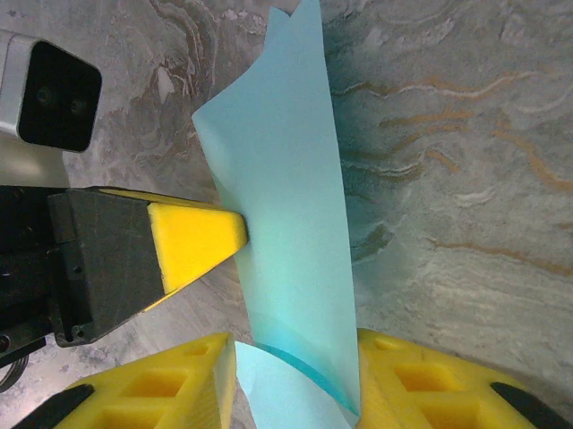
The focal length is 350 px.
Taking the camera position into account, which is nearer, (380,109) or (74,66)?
(380,109)

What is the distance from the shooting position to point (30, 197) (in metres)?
0.14

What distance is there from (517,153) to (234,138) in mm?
102

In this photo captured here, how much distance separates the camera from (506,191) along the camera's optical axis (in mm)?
70

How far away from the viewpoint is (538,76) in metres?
0.06

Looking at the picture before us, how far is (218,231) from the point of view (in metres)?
0.14

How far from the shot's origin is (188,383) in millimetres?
65

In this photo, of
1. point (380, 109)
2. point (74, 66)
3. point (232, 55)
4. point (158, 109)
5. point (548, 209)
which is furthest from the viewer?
point (158, 109)

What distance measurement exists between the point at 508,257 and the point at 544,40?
41mm

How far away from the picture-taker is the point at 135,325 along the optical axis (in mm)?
418

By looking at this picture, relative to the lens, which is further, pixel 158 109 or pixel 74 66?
pixel 158 109

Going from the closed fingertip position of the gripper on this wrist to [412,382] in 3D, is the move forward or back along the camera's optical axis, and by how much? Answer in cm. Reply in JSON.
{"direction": "back", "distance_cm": 2.1}

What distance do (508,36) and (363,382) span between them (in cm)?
7.4

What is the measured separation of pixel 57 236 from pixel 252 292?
0.275 ft

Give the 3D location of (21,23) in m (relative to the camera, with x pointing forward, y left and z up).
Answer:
(0.619, 0.475, 0.342)

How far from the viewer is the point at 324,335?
119 mm

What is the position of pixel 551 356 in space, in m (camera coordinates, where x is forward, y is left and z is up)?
(0.070, -0.054, -0.029)

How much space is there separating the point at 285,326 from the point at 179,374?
7.3 cm

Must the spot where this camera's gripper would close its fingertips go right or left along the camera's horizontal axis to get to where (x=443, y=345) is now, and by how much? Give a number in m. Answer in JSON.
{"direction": "right", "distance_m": 0.039}

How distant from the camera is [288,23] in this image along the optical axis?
104 millimetres

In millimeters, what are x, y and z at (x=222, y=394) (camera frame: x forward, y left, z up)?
(78, 15, -40)

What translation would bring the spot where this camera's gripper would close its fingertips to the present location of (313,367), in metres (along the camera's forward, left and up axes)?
(0.034, -0.008, -0.020)

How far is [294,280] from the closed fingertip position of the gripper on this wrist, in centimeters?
3.7

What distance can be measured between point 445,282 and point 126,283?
0.11 metres

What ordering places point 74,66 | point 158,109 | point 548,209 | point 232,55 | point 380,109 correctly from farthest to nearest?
point 158,109, point 74,66, point 232,55, point 380,109, point 548,209

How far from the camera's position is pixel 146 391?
0.07 metres

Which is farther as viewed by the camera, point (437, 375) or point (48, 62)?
point (48, 62)
